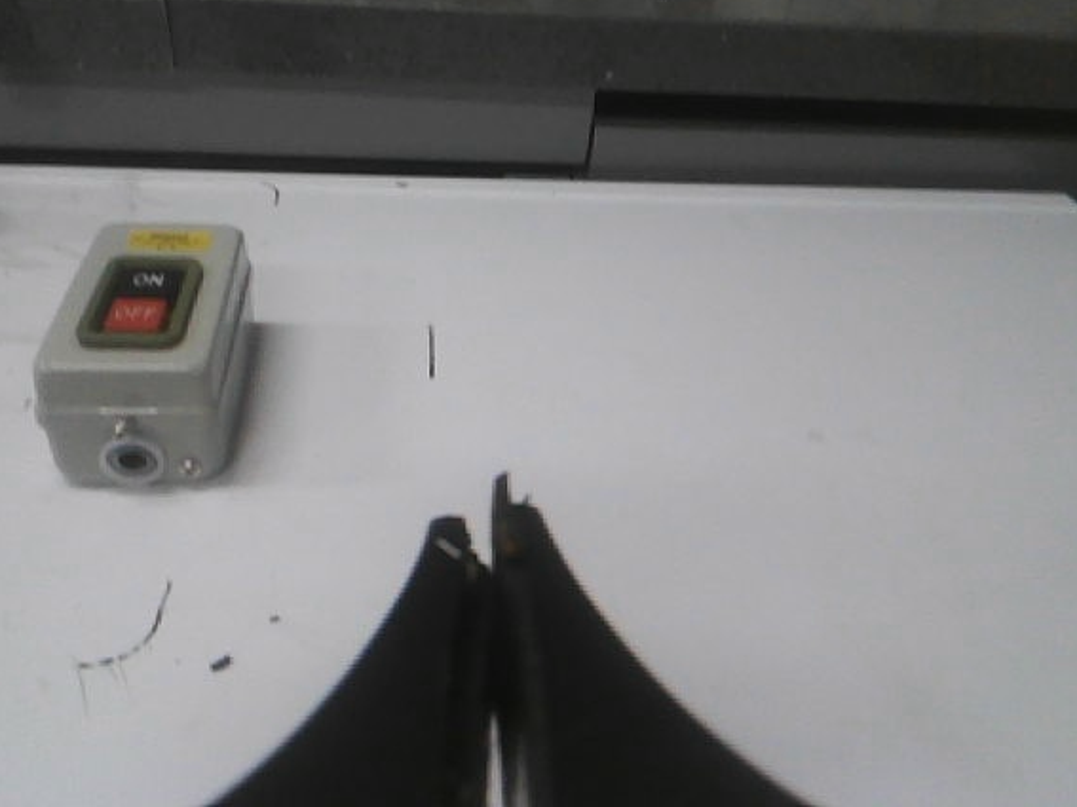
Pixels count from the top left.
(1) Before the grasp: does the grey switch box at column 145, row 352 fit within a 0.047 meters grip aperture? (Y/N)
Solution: N
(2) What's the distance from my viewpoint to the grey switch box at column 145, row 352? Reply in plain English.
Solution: From where the picture was taken, the grey switch box at column 145, row 352 is about 30.3 centimeters away.
